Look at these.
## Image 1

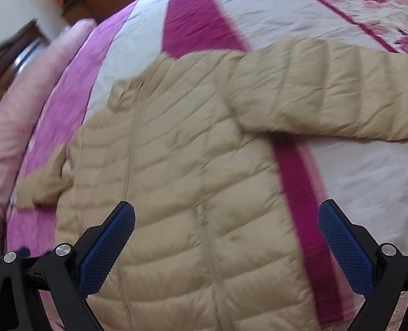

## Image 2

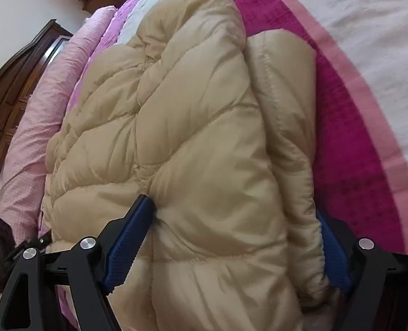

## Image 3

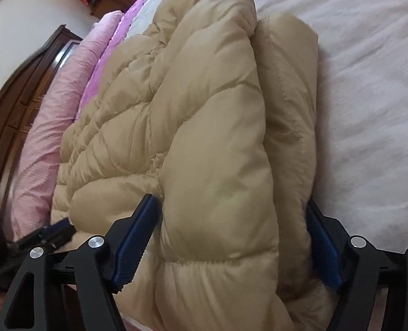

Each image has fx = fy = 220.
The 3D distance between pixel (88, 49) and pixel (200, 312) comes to 57.6 inches.
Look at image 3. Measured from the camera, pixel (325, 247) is 2.9 inches away.
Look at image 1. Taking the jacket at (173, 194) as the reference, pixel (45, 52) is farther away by 27.2 inches.
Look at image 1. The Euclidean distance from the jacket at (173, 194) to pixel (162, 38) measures 19.6 inches.
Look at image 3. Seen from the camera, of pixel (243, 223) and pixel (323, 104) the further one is pixel (323, 104).
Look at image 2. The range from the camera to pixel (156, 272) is 4.4 inches.
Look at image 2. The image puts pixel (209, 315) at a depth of 3.3 inches.
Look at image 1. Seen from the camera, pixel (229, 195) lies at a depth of 9.4 inches.
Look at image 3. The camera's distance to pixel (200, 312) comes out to 3.1 inches.
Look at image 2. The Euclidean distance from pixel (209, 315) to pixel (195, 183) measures 2.4 inches.
